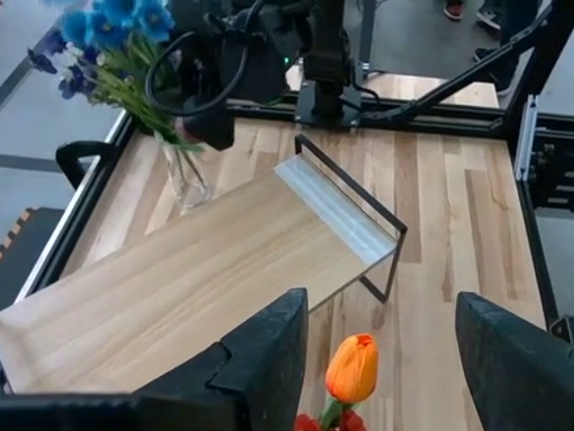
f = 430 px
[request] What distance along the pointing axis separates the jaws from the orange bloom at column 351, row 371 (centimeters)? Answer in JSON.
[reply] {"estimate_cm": 12.6}
